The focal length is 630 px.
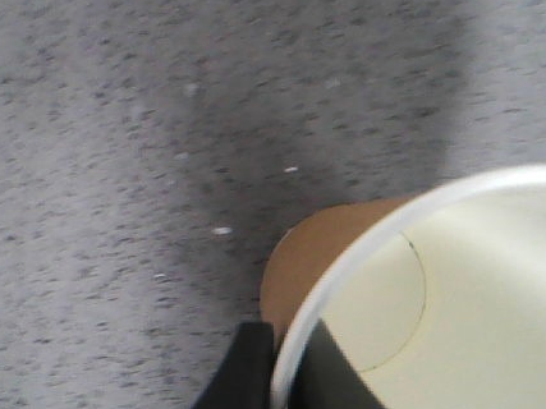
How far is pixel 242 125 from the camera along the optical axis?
0.235m

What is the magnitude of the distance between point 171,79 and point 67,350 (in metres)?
0.107

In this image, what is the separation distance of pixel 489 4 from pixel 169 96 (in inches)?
4.89

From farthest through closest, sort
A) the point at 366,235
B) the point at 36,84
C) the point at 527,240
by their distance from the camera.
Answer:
the point at 36,84, the point at 527,240, the point at 366,235

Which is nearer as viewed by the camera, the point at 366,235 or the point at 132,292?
the point at 366,235

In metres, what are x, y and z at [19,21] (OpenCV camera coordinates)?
(-0.093, -0.067, 0.234)

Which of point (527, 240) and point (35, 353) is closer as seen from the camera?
point (527, 240)

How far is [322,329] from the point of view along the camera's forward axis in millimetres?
110

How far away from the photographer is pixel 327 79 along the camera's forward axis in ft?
0.772

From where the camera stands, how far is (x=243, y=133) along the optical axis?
23.5 cm

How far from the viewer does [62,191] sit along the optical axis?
0.234 metres

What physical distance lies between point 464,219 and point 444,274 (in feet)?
0.115

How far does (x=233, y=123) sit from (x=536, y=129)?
114mm

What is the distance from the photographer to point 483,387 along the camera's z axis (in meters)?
0.160

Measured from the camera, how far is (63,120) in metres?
0.234

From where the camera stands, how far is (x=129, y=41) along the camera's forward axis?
234mm

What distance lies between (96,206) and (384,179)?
0.352ft

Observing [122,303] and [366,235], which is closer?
[366,235]

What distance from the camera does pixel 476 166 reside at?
0.237 meters

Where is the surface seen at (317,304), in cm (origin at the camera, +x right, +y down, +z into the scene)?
(0.7, 1.4, 9.1)

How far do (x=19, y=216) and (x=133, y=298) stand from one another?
0.051m

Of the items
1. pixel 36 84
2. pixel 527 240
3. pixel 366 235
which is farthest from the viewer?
pixel 36 84

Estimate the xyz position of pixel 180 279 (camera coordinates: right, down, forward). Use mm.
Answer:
(-34, 28, 235)
